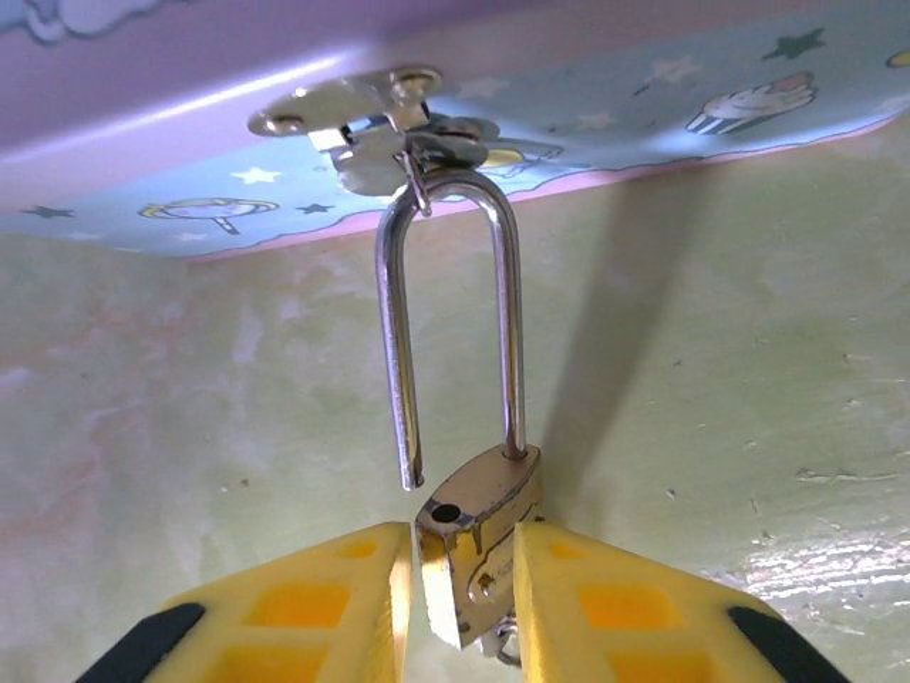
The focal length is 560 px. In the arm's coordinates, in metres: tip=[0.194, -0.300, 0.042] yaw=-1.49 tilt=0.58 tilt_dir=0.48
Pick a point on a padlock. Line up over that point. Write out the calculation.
Padlock: pixel (465, 522)
Going straight down, the gripper lands at: (461, 515)
Error right in the picture ~ 0.001 m
Error up in the picture ~ 0.000 m
Picture right, in the arm's axes = (cos(yaw), sin(yaw)) = (cos(-1.49), sin(-1.49)) = (0.081, -0.997)
Picture up, in the arm's axes = (-sin(yaw), cos(yaw)) = (0.997, 0.081)
Move = error right * picture right + error up * picture up = 0.001 * (0.081, -0.997) + 0.000 * (0.997, 0.081) = (0.000, -0.001) m
Target = tip + move = (0.194, -0.300) + (0.000, -0.001) = (0.194, -0.301) m
Length of the move = sqrt(0.000**2 + (-0.001)**2) = 0.001 m
Lined up to begin with (within 0.02 m)? 0.001 < 0.02, so yes
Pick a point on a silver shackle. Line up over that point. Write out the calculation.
Silver shackle: pixel (441, 184)
Going straight down, the gripper lands at: (461, 515)
Error right in the picture ~ -0.002 m
Error up in the picture ~ 0.054 m
Picture right, in the arm's axes = (cos(yaw), sin(yaw)) = (cos(-1.49), sin(-1.49)) = (0.081, -0.997)
Picture up, in the arm's axes = (-sin(yaw), cos(yaw)) = (0.997, 0.081)
Move = error right * picture right + error up * picture up = -0.002 * (0.081, -0.997) + 0.054 * (0.997, 0.081) = (0.054, 0.006) m
Target = tip + move = (0.194, -0.300) + (0.054, 0.006) = (0.248, -0.294) m
Length of the move = sqrt(0.054**2 + 0.006**2) = 0.054 m
Lined up to begin with (within 0.02 m)? 0.054 >= 0.02, so no
